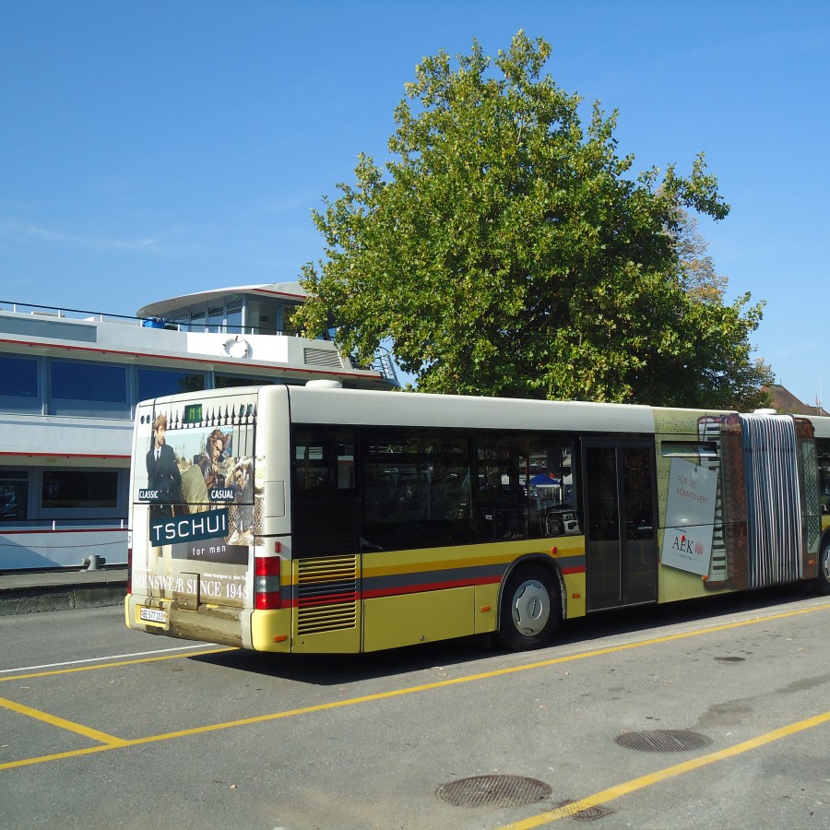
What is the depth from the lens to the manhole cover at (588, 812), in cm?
543.9
